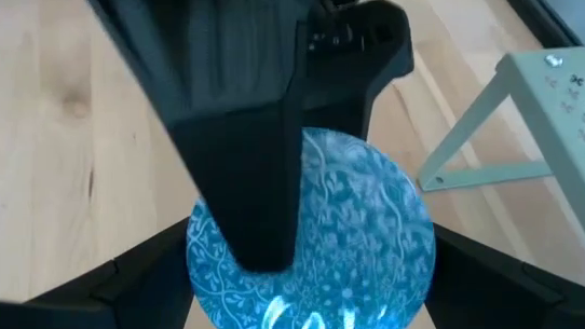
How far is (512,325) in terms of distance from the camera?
66 millimetres

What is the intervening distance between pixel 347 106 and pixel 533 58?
12.6cm

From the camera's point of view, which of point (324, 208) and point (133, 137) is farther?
point (133, 137)

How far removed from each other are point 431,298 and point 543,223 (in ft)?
0.896

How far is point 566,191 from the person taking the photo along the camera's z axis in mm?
169

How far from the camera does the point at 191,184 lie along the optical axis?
28.2cm

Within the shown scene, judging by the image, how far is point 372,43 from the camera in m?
0.141

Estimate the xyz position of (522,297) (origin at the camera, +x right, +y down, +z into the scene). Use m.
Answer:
(0.041, 0.024, 0.064)

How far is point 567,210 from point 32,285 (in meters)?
0.428

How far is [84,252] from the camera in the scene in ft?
0.812

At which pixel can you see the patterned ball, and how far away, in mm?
(322,249), 85 mm

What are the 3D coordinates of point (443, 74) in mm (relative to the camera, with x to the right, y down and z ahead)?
(155, -92, 370)

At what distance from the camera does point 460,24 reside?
1.342 feet

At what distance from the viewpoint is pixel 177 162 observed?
0.952ft

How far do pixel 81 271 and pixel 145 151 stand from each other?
0.343 feet

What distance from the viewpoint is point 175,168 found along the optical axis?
0.942 ft

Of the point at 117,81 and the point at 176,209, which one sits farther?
the point at 117,81
